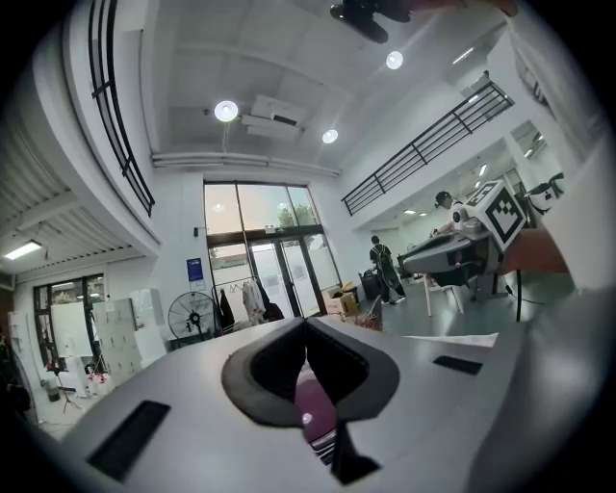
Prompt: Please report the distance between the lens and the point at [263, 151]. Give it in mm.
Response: 4195 millimetres

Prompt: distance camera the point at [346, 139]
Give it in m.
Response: 4.406 metres

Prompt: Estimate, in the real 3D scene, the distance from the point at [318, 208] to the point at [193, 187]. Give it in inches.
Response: 149.4 inches

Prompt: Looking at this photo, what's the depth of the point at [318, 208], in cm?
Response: 492.2 centimetres

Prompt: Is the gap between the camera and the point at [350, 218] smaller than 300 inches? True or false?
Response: True

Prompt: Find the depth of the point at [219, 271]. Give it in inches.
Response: 118.0 inches

